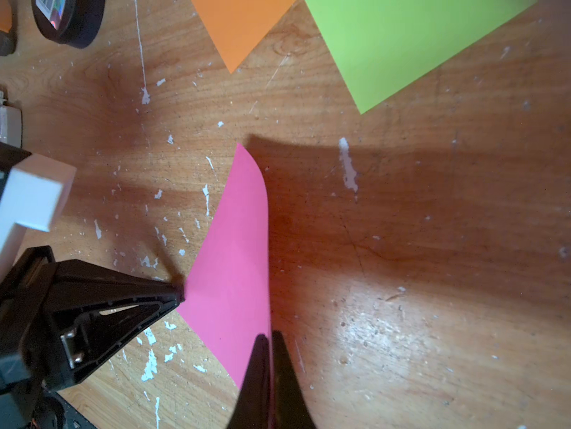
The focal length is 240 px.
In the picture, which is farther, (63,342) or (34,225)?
(63,342)

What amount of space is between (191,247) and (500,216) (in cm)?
18.7

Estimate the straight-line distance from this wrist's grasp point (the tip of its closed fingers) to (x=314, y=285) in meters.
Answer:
0.059

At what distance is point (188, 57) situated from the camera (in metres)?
0.171

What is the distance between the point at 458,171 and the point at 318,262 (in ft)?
0.269

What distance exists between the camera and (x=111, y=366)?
0.823 feet

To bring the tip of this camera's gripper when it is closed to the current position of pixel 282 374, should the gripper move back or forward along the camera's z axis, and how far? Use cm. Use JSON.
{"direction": "back", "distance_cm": 2.4}

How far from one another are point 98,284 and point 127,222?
0.075 m

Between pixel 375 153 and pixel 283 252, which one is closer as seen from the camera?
pixel 375 153

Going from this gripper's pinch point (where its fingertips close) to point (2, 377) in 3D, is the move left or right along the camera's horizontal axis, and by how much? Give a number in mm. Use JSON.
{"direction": "left", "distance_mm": 129}

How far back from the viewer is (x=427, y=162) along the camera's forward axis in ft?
0.396

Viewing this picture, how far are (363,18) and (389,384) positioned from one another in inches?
7.20

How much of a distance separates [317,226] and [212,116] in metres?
0.104

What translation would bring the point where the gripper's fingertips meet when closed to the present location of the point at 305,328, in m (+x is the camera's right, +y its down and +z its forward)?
(0.018, 0.018, 0.059)

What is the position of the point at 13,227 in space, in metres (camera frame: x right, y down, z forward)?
(-0.139, 0.006, 0.113)

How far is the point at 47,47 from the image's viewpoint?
0.804ft

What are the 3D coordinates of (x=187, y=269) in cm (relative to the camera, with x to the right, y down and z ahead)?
(-8.1, 4.2, 19.2)

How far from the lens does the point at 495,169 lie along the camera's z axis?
0.111m

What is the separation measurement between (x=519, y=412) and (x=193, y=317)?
0.195m

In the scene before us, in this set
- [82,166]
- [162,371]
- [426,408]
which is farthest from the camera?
[82,166]

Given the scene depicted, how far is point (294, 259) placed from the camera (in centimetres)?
15.3

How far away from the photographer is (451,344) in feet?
0.410

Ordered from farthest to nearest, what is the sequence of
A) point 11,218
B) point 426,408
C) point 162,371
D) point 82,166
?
point 82,166 → point 162,371 → point 426,408 → point 11,218

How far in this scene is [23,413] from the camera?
0.116 metres

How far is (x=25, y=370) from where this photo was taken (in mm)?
110

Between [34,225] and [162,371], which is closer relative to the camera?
[34,225]

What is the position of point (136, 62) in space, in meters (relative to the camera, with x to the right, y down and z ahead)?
(-0.126, -0.120, 0.192)
